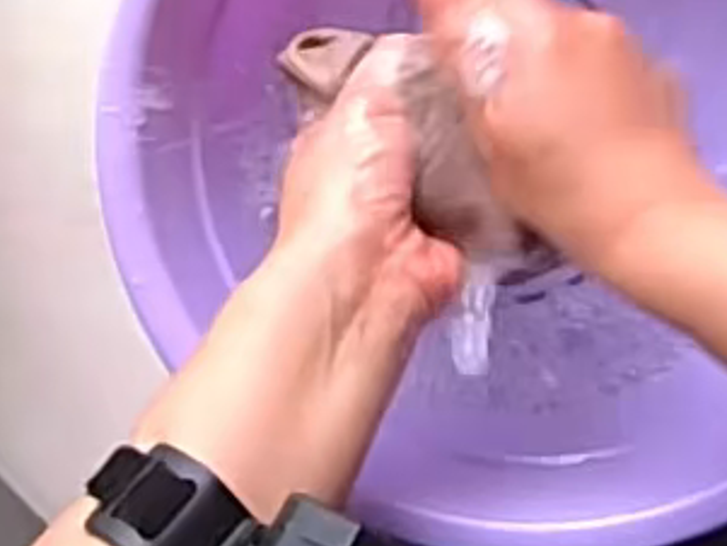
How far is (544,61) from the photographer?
48.1cm

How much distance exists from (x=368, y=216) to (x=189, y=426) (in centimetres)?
9.6

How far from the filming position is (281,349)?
17.87 inches

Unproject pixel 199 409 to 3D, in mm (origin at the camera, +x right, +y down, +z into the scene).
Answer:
(-54, 44, 445)

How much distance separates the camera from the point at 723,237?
460 mm

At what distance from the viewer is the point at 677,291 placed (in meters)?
0.455

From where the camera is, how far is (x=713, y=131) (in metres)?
0.636

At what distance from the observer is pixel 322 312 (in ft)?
1.506

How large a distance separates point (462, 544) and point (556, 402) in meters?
0.123

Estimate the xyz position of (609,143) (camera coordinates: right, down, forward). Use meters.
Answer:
(0.084, -0.045, 0.473)

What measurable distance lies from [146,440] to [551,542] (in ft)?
0.535

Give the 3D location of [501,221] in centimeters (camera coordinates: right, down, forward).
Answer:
(4.9, -1.9, 49.4)

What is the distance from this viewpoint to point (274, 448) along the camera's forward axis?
43.9 centimetres

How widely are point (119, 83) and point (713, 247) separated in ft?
0.764

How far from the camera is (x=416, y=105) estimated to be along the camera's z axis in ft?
1.647

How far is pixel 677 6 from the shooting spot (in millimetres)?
615
